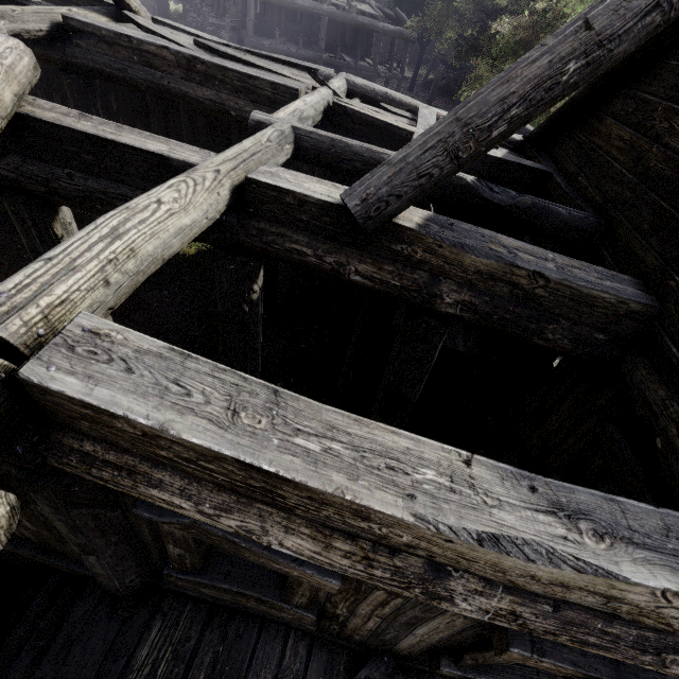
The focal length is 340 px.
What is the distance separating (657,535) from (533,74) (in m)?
3.11

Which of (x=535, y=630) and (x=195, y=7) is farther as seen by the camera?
(x=195, y=7)

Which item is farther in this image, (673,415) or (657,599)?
(673,415)

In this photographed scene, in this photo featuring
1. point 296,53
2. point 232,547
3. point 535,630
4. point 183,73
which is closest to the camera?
point 535,630

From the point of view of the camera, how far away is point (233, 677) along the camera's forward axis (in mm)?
3070

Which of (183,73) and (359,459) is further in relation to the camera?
(183,73)

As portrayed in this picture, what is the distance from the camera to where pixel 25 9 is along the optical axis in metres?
5.58

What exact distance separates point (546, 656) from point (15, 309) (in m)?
3.37

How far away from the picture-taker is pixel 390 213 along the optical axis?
2967mm

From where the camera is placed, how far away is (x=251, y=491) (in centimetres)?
159

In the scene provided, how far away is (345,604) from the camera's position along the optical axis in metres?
2.71

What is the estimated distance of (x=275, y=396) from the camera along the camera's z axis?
1.62 meters

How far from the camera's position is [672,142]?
12.2 feet

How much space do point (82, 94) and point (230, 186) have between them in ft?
21.2

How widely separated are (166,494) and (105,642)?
2637 mm

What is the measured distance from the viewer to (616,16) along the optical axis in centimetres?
249

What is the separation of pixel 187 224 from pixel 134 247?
0.58m

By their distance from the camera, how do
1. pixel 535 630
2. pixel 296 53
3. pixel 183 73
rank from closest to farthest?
pixel 535 630 → pixel 183 73 → pixel 296 53

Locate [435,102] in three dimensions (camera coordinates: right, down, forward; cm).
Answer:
(971, -2399, 3434)

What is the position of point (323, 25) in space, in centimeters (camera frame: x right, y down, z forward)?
(-103, -1959, 2122)

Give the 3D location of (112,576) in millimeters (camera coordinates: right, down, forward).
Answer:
(-1886, 1974, 2826)

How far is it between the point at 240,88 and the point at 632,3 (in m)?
5.72

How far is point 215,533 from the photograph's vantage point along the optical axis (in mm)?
2068
